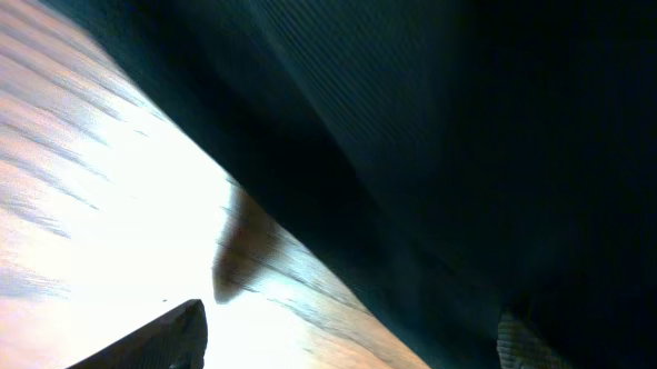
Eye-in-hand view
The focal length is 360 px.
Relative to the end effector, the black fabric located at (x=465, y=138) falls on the right.
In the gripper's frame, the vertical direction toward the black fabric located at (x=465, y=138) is up.
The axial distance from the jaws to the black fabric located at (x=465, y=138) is 0.01 metres.
